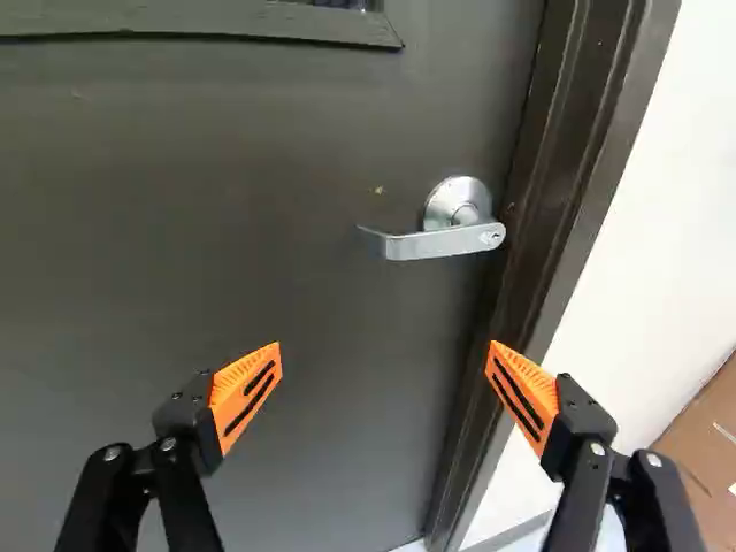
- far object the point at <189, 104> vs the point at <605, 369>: point at <605, 369>
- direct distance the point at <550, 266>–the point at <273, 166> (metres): 0.291
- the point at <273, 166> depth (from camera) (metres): 0.240
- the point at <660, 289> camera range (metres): 0.385
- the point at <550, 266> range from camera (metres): 0.290
